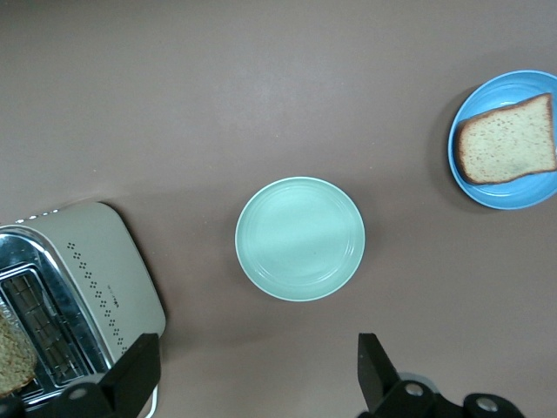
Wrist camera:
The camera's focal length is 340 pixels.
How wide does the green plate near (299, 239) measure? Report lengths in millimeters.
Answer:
199mm
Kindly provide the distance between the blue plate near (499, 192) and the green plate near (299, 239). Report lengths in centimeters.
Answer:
31.4cm
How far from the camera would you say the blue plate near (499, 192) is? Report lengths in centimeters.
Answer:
51.1cm
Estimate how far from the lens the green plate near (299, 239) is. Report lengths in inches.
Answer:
20.9in
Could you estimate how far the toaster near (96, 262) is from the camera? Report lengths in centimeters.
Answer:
42.3cm
